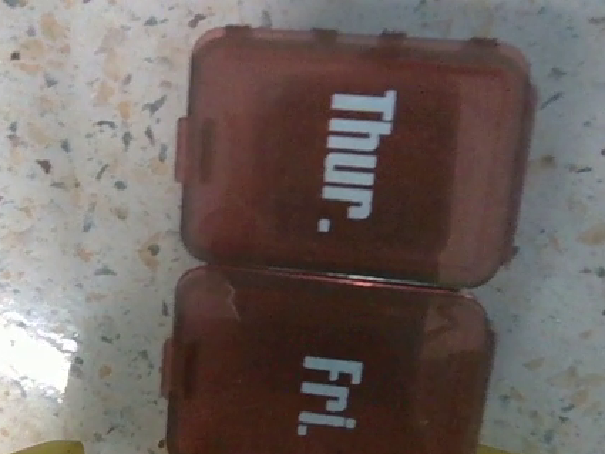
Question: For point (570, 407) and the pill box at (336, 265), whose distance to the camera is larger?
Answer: Point (570, 407).

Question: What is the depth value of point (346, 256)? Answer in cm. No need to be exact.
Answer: 7 centimetres.

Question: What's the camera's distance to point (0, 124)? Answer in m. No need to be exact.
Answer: 0.09 metres.

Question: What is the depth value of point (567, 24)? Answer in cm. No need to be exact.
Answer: 9 centimetres.

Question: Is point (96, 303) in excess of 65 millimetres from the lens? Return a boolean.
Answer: True

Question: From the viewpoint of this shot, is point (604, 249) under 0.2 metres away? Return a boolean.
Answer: True

